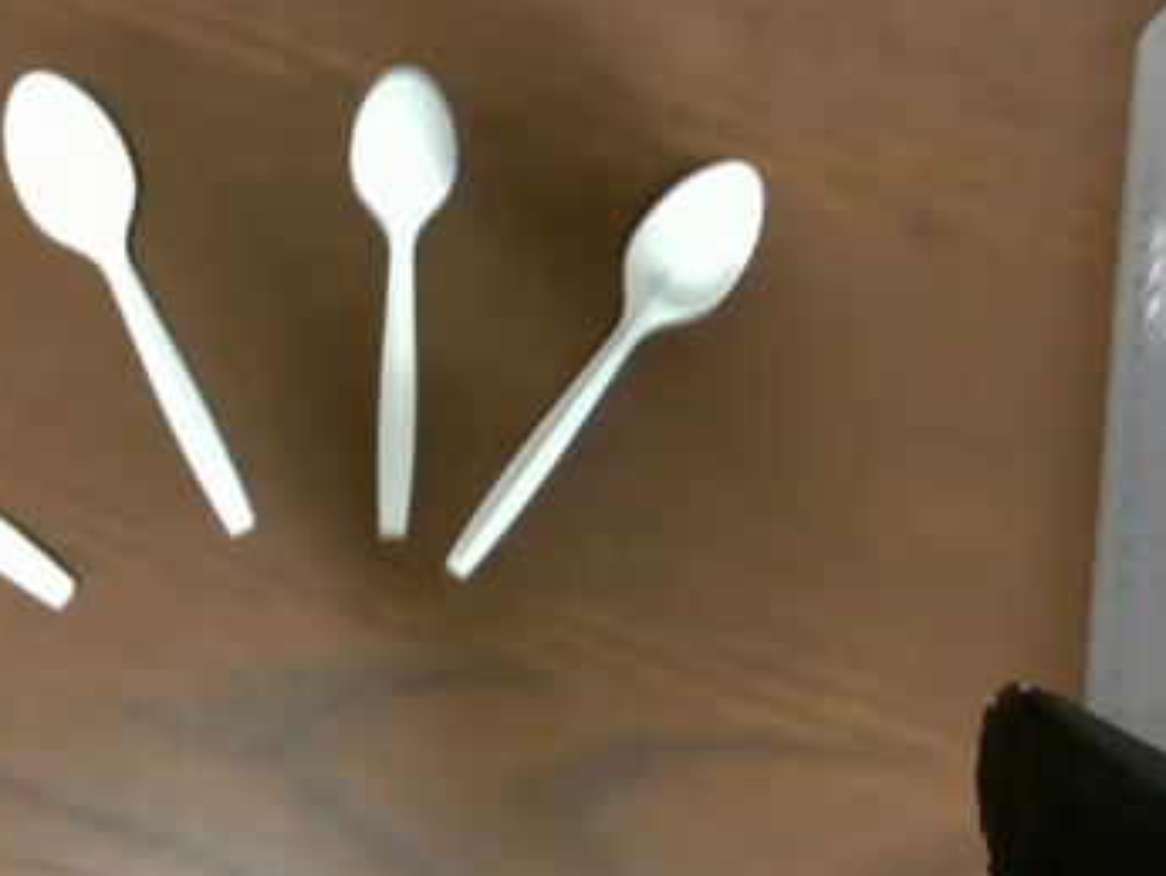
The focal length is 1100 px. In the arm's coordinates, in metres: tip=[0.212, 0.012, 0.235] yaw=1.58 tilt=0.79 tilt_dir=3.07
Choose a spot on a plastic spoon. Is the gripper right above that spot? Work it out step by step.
Plastic spoon: pixel (65, 153)
Spot straight below the gripper: (379, 738)
Offset right in the picture ~ -0.111 m
Offset up in the picture ~ 0.184 m
Picture right, in the arm's axes = (cos(yaw), sin(yaw)) = (cos(1.58), sin(1.58)) = (-0.009, 1.000)
Picture up, in the arm's axes = (-sin(yaw), cos(yaw)) = (-1.000, -0.009)
Move = offset right * picture right + offset up * picture up = -0.111 * (-0.009, 1.000) + 0.184 * (-1.000, -0.009) = (-0.183, -0.113) m
Goal = tip + move = (0.212, 0.012) + (-0.183, -0.113) = (0.029, -0.101) m
Distance to move = sqrt((-0.183)**2 + (-0.113)**2) = 0.215 m
Lined up (within 0.02 m)? 0.215 >= 0.02, so no
